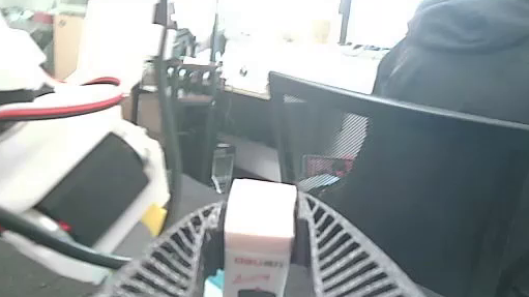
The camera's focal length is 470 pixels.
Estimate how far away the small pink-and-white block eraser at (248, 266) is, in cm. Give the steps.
Real size ~ 1.8 cm
Edge pixels: (224, 264), (287, 271)
Apparent size = sqrt((287 - 224)**2 + (271 - 264)**2) = 63 px
Distance from the camera = focal length * real size / apparent size = 470 * 1.8 / 63 = 13.4 cm
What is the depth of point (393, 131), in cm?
72.0
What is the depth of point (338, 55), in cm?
242.0
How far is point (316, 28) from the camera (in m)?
2.611
